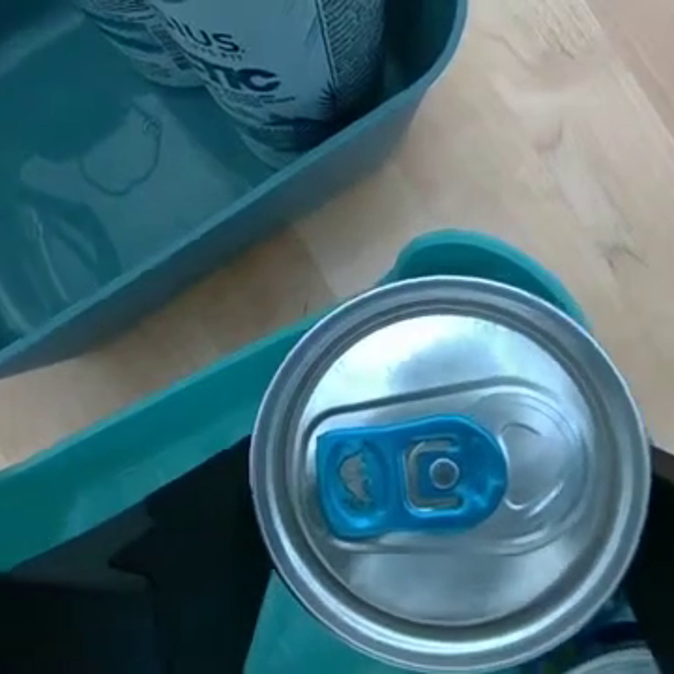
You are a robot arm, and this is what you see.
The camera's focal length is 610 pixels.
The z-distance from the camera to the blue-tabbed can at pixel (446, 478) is 8 centimetres.
